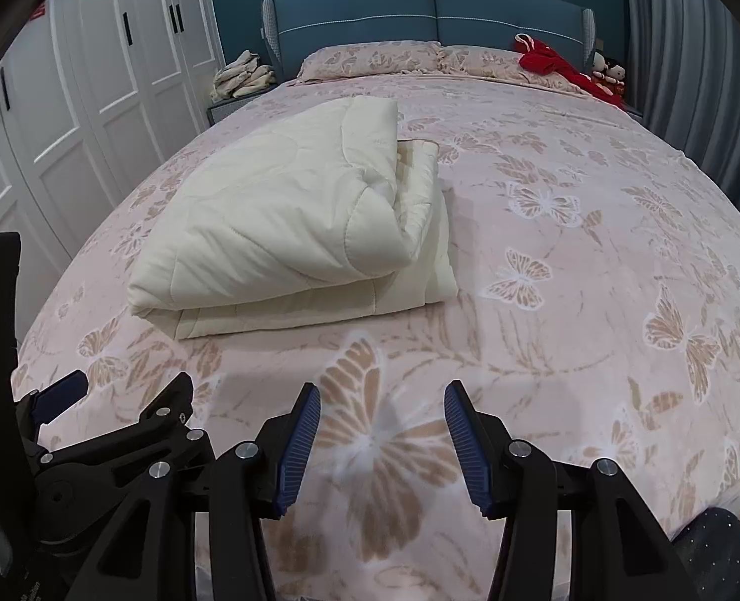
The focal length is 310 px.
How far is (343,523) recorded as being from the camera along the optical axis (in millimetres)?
139

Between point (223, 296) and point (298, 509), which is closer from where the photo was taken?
point (298, 509)

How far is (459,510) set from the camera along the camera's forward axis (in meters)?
0.14

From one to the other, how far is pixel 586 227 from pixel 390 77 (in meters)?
1.11

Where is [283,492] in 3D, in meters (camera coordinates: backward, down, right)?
(-0.066, 0.048, -0.023)

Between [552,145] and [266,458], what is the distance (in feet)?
2.08

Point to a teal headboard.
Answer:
(430,15)

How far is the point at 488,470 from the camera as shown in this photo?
67mm

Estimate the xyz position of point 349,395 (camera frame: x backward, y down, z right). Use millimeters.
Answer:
(-190, 60, -14)

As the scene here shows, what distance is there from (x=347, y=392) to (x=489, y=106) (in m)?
0.79

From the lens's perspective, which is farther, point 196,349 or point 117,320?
point 117,320

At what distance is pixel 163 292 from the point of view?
0.576 feet

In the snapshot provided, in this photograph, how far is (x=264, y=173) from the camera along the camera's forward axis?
7.52 inches

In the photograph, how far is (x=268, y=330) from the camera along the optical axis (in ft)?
0.76

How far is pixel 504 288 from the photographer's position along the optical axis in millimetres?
237

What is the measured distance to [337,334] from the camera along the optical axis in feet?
0.73

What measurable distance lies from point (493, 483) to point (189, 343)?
0.25 meters
